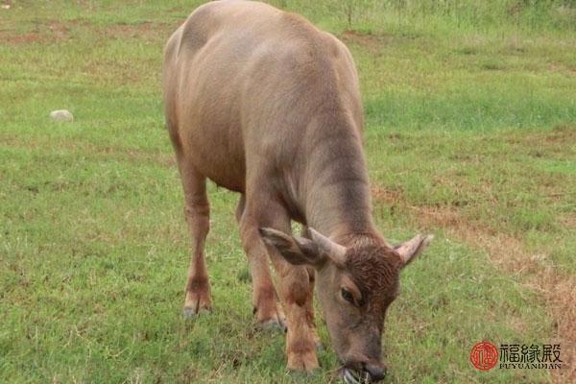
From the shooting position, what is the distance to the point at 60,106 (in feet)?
65.4

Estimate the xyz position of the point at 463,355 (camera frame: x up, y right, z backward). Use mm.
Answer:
(-908, 972, -7844)

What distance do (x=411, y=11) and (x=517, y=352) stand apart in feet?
78.7

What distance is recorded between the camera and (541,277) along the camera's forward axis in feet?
32.2

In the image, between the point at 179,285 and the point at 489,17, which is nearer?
the point at 179,285

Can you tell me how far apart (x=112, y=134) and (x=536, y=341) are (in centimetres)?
998

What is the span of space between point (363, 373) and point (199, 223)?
11.2 feet

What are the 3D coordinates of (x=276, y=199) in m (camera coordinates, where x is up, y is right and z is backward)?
(-0.04, -0.06, -7.74)

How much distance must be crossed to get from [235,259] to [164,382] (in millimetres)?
3386

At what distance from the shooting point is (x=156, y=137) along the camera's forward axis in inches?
679

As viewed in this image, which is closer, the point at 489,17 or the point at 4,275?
the point at 4,275

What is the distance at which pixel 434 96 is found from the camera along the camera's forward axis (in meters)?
21.1

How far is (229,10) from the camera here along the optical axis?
959 centimetres

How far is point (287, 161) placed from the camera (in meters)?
7.52

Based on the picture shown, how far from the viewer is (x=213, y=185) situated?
14.0 m

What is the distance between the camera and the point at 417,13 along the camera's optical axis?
102 ft

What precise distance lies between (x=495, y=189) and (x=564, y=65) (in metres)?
12.5

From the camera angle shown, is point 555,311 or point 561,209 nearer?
point 555,311

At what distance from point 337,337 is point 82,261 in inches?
153

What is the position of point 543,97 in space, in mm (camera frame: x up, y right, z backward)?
(1410, 3816, -21085)

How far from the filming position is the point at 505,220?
40.2ft

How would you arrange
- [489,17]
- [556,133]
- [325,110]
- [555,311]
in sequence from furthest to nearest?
[489,17], [556,133], [555,311], [325,110]

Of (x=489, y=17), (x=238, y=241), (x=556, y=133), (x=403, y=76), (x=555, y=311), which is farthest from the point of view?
(x=489, y=17)
